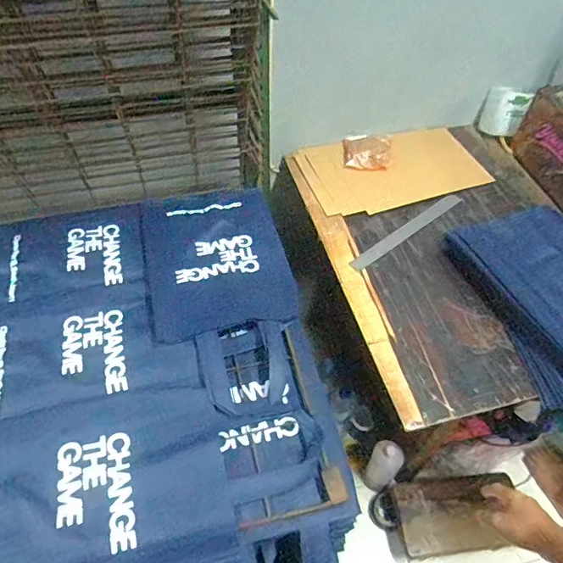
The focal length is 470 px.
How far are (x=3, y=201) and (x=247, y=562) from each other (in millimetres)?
742

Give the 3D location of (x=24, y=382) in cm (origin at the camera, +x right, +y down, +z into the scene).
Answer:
(-38.2, 15.0, 70.1)

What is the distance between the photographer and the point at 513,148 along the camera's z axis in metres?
1.119

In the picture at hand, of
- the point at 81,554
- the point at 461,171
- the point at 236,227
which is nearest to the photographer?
the point at 81,554

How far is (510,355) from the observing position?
0.795m

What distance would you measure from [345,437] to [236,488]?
0.887 metres

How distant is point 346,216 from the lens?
100.0cm

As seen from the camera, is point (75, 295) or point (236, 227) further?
point (236, 227)

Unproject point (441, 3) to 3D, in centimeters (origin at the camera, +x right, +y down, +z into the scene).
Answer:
(37.6, -65.4, 111.0)

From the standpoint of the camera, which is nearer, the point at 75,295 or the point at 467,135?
the point at 75,295

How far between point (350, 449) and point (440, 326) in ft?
2.469

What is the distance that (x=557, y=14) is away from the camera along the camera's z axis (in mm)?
1026

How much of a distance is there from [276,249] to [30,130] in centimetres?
45.9

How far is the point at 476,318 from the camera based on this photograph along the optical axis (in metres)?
0.841

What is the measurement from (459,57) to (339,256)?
630 millimetres

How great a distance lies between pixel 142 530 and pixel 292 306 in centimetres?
39.2

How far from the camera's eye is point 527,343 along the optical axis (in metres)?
0.793

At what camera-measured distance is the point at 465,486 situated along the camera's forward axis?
1.378m

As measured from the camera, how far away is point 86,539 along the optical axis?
582 mm

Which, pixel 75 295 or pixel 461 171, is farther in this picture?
pixel 461 171

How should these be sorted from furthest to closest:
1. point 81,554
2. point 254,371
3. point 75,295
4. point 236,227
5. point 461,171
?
point 461,171, point 236,227, point 75,295, point 254,371, point 81,554

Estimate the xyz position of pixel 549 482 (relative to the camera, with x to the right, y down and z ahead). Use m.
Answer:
(0.837, 0.628, 1.471)

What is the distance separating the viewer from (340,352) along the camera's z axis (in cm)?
135.0
